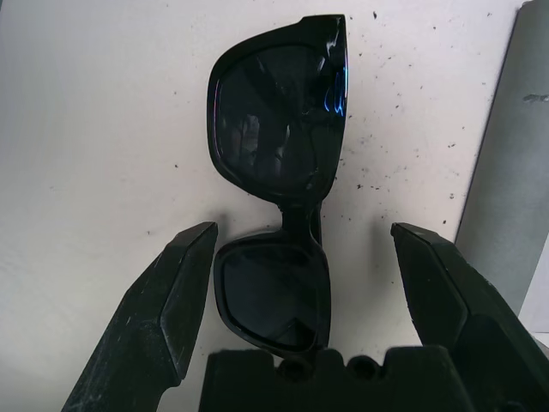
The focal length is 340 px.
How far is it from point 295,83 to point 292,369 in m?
0.090

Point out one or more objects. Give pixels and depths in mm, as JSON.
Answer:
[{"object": "sunglasses", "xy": [283, 155], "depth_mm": 124}]

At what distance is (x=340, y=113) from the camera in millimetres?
118

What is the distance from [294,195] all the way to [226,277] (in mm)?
53

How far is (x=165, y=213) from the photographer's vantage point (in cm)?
14.6

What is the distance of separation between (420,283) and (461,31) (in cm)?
10.0

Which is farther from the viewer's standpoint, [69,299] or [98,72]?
[69,299]

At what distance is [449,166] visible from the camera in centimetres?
15.0

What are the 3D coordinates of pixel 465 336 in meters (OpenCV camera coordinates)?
(0.047, 0.032, 0.081)

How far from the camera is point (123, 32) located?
4.79 inches

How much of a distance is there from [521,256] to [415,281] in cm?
6.1

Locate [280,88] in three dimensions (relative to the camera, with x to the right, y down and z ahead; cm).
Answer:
(0.3, -4.0, 11.8)

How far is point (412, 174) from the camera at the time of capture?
5.90 inches

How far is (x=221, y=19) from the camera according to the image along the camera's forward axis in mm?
123

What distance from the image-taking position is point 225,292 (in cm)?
15.5

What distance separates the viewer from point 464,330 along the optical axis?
0.081 metres

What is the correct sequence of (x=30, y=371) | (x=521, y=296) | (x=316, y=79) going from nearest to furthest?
1. (x=316, y=79)
2. (x=521, y=296)
3. (x=30, y=371)

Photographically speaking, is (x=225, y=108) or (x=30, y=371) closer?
(x=225, y=108)
